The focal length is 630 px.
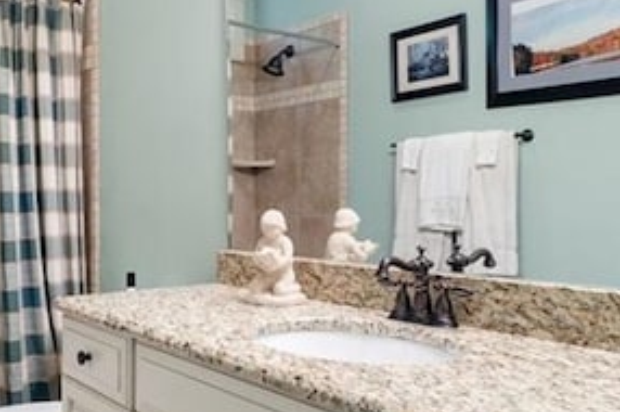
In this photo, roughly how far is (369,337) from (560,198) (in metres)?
0.45

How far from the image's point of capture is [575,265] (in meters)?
1.24

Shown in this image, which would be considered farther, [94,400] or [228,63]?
[228,63]

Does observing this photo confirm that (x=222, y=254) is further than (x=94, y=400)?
Yes

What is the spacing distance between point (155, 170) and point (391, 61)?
101 cm

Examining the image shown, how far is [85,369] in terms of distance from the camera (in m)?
1.49

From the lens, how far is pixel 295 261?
5.52ft

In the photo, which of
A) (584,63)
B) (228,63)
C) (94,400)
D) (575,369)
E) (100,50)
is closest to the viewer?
(575,369)

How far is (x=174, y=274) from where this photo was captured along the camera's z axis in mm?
2075

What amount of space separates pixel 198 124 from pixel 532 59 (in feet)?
3.39

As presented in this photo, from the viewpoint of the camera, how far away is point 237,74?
73.2 inches

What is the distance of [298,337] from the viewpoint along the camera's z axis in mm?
1363

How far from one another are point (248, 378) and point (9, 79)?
1.80 meters

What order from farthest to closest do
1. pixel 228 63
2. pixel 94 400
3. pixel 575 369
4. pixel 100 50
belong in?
pixel 100 50 → pixel 228 63 → pixel 94 400 → pixel 575 369

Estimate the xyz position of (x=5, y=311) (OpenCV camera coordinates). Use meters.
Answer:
(-1.17, 0.41, 2.27)

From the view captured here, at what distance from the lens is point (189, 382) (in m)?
1.19

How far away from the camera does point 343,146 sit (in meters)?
1.60

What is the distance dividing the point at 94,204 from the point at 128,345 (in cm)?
125

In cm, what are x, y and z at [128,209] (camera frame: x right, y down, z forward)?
(-69, 1, 229)

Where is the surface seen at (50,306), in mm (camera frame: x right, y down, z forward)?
(-1036, 403, 2386)

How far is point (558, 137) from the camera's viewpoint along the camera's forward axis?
4.13 ft

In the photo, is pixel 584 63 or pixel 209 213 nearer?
pixel 584 63

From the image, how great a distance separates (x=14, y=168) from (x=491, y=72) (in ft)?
5.76
